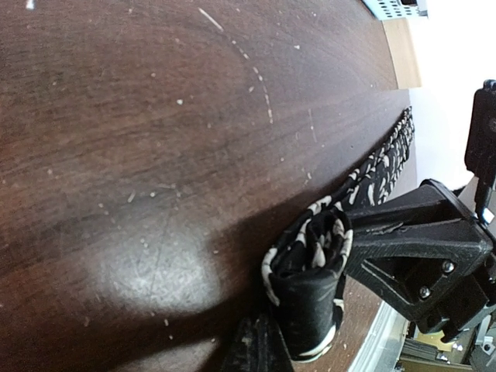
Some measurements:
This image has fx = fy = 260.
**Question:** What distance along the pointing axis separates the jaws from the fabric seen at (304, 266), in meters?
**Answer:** approx. 0.012 m

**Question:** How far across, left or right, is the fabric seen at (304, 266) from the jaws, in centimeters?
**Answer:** 1.7 cm to the right

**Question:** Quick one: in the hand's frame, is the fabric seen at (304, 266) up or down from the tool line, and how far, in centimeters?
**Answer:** 2.1 cm up

